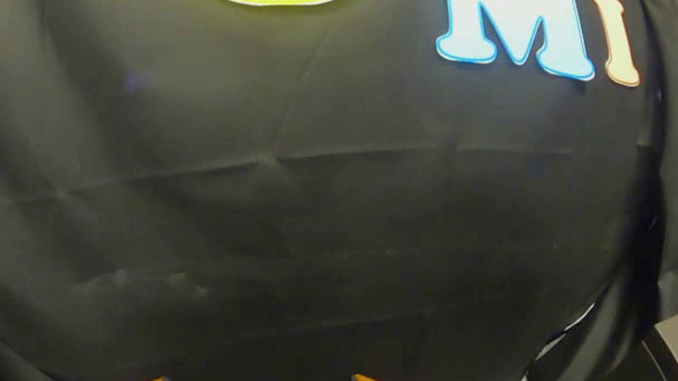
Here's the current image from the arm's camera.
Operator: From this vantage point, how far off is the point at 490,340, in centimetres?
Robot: 79.9cm
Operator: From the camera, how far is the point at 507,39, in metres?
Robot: 0.562m
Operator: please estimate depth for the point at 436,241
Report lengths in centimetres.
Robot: 66.2cm
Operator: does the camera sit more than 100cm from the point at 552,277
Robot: no
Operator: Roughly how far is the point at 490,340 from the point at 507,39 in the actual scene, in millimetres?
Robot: 770mm
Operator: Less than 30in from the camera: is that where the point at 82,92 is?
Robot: yes
